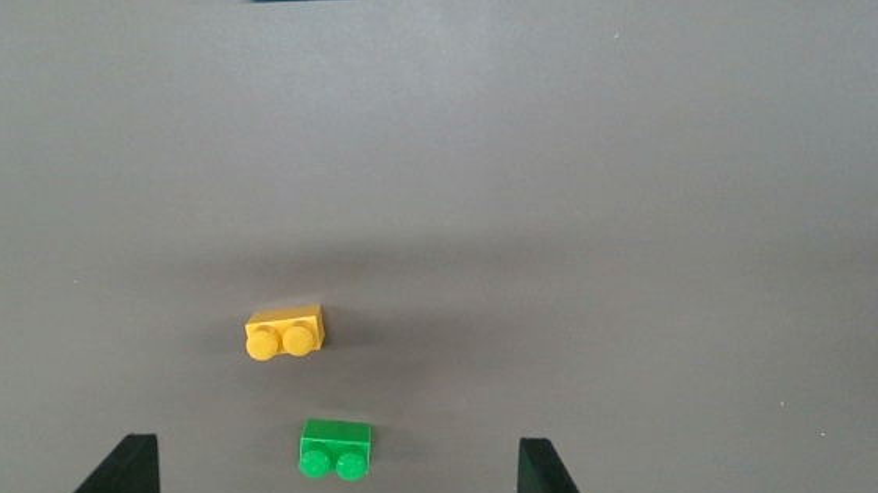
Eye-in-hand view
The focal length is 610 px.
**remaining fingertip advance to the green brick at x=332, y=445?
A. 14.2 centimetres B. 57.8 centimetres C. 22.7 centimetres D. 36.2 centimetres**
D

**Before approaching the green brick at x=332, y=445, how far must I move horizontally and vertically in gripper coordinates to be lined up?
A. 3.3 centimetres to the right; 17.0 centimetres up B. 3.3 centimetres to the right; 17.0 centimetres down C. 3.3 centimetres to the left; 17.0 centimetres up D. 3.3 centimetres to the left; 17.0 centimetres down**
D

